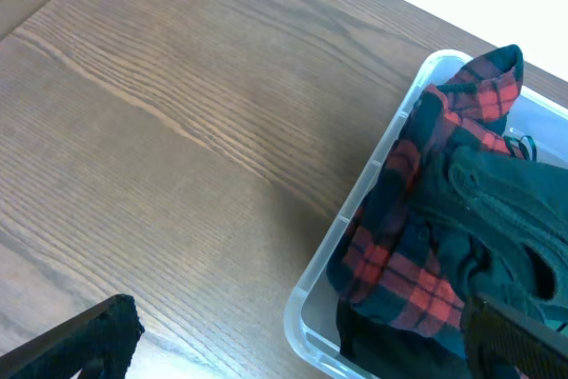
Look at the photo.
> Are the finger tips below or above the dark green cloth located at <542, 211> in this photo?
Below
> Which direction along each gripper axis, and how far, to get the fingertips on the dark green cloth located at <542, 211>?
Right: 16.0 centimetres, down: 3.4 centimetres and forward: 11.7 centimetres
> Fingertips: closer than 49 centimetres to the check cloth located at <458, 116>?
Yes
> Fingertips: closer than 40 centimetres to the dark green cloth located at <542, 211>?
Yes
